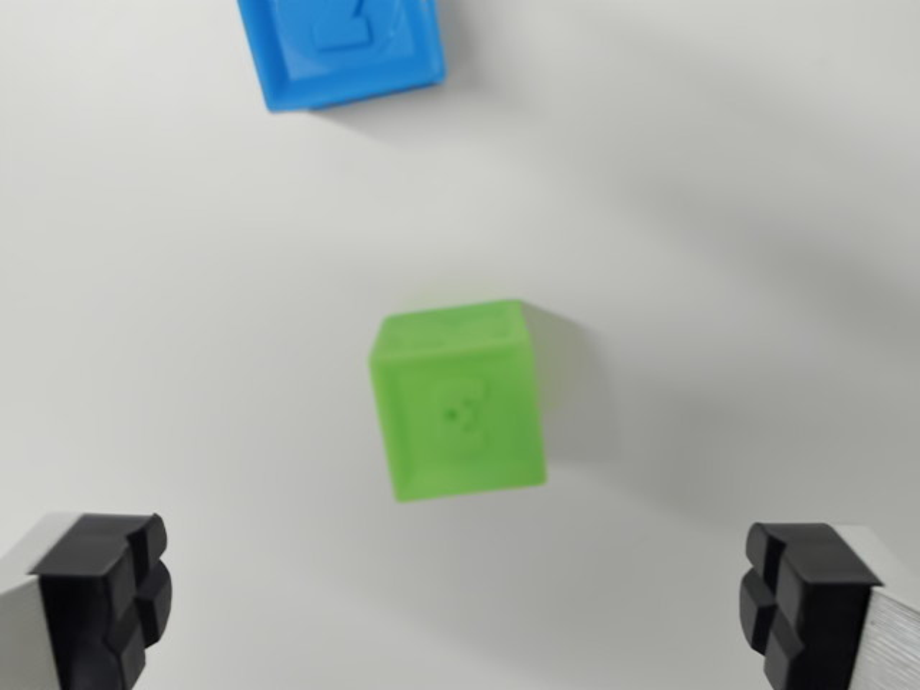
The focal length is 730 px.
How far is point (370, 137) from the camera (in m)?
0.266
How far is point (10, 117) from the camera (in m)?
0.263
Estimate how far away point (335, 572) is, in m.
0.321
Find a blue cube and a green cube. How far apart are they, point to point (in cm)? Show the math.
Blue cube: pixel (324, 53), depth ≈ 21.2 cm
Green cube: pixel (452, 370), depth ≈ 24.0 cm
Offset in the image plane ≈ 9.9 cm
Depth offset = 24.0 − 21.2 = 2.8 cm
Distance = √(offset in the image plane² + depth offset²) = √(9.9² + 2.8²) = 10.3 cm
